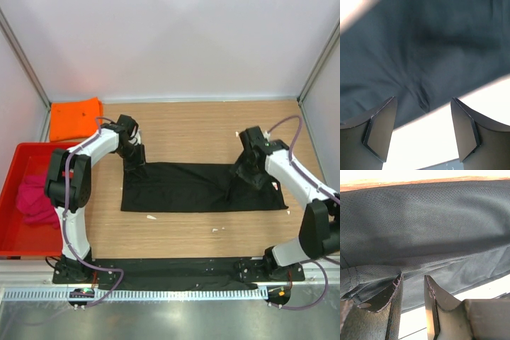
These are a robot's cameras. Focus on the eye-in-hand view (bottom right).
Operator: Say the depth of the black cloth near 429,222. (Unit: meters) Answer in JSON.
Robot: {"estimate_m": 0.145}
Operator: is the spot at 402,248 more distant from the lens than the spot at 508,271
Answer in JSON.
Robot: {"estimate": false}
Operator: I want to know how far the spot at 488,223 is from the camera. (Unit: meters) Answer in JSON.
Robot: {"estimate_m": 0.187}
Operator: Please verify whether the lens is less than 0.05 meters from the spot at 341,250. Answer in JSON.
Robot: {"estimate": false}
